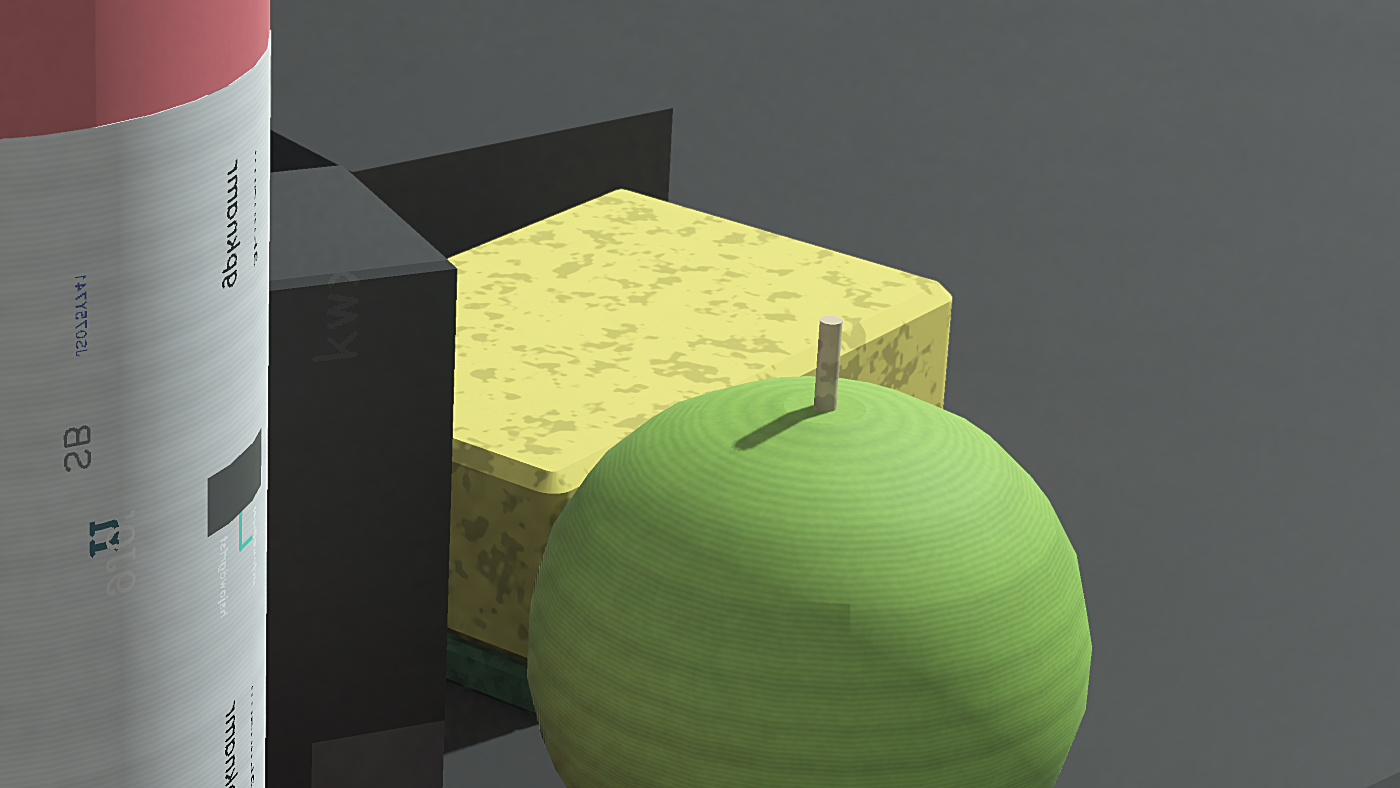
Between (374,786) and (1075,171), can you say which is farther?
(1075,171)

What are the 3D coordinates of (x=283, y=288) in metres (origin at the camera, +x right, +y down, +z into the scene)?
(-0.043, -0.011, 0.391)

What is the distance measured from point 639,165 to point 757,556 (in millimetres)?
196

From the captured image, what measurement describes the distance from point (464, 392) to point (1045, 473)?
10.4 centimetres

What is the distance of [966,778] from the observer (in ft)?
1.287

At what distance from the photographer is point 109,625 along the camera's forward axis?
1.047 ft

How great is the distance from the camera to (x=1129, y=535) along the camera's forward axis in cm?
51.7

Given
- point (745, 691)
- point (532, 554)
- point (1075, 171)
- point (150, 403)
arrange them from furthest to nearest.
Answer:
point (1075, 171) > point (532, 554) > point (745, 691) > point (150, 403)

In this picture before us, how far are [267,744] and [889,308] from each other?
0.127m

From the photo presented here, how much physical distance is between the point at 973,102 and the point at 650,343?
21.8 cm

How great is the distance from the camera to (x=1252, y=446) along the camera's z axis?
1.799ft

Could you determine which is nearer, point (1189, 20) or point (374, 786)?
point (374, 786)

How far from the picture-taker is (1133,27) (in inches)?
29.18

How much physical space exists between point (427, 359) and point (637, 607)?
0.036 m

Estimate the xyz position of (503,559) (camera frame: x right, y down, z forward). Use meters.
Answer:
(-0.024, 0.020, 0.453)

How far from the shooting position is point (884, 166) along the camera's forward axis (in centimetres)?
65.6

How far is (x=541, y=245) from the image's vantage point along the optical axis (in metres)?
0.518

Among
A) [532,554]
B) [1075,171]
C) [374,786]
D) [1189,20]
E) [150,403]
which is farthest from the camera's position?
[1189,20]

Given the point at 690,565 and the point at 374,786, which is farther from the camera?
the point at 374,786

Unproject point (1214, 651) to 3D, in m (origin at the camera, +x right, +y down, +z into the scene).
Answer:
(0.067, 0.033, 0.485)

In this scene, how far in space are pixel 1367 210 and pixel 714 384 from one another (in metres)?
0.209

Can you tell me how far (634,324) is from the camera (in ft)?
1.616

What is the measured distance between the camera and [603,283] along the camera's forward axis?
506 millimetres
